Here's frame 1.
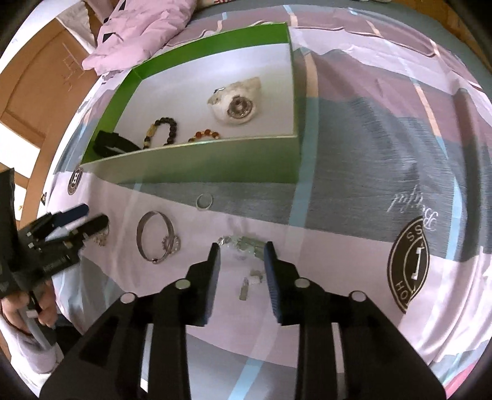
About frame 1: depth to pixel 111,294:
7.6 inches
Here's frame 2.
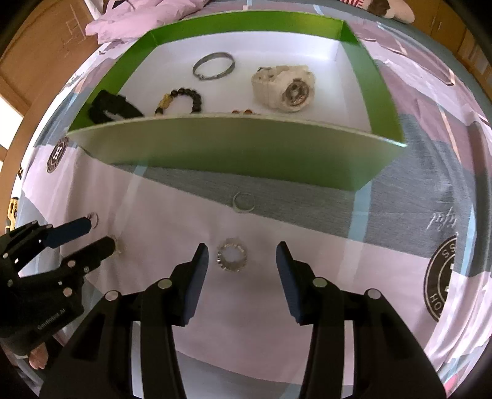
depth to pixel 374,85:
3.9 inches
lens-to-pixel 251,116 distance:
3.3 inches
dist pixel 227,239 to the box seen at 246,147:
2.7 inches
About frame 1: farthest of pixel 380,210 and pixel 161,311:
pixel 380,210
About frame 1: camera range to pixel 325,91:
7.6 inches
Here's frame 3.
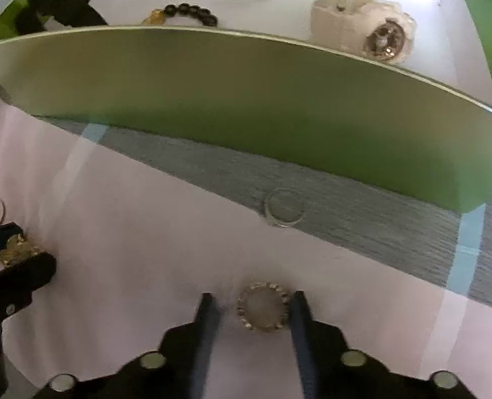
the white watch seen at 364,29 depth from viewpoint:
5.2 inches
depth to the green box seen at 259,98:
4.1 inches
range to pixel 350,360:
2.9 inches
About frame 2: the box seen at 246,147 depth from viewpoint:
4.4 inches
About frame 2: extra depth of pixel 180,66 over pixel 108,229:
2.5 inches
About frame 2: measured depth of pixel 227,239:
5.5 inches
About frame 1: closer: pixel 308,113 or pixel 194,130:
pixel 308,113
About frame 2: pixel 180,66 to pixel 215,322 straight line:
12.5 inches
